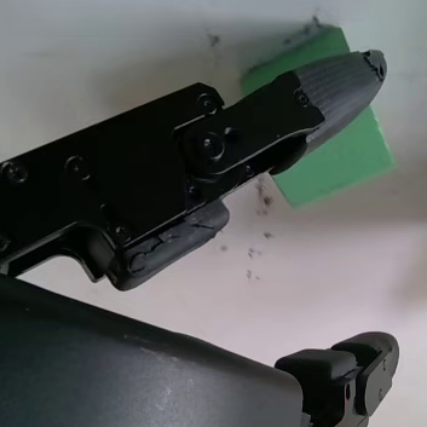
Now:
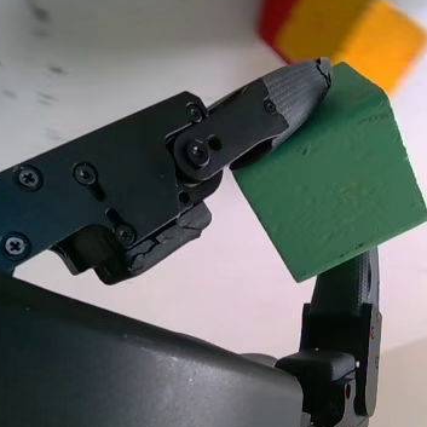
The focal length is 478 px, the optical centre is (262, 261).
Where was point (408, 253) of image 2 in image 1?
out of view
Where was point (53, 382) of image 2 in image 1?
on the gripper
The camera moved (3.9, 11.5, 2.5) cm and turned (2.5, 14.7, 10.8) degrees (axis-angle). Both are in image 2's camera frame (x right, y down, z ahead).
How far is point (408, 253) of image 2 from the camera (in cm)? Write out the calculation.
Match in image 1: out of view, so can't triangulate
Depth ≈ 54.0 cm
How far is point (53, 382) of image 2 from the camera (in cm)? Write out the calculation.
Match in image 1: it moves with the camera, so can't triangulate
Depth ≈ 5.6 cm
